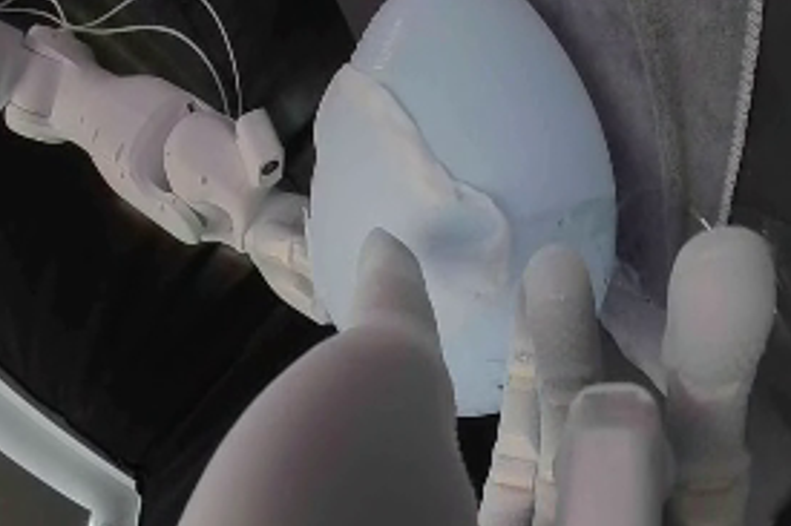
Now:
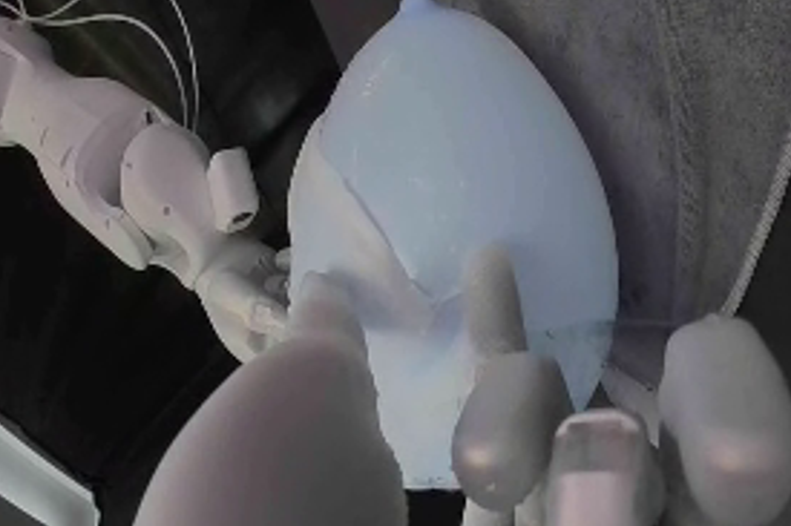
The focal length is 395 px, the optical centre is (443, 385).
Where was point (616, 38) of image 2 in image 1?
[598, 11]
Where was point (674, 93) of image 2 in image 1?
[644, 51]
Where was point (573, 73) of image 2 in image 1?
[567, 45]
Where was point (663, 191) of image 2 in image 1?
[649, 141]
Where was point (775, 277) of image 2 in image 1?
[750, 206]
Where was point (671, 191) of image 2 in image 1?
[655, 139]
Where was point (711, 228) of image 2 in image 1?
[691, 168]
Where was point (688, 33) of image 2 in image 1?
out of view
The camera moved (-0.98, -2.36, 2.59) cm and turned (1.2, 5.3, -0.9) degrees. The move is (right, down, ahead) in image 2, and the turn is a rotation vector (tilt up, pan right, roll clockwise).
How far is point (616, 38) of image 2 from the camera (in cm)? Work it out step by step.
In image 1: (598, 11)
Lens distortion: too large to triangulate
Depth by eye ≈ 12.9 cm
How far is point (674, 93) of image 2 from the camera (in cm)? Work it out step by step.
In image 1: (644, 51)
Lens distortion: too large to triangulate
Depth by eye ≈ 11.1 cm
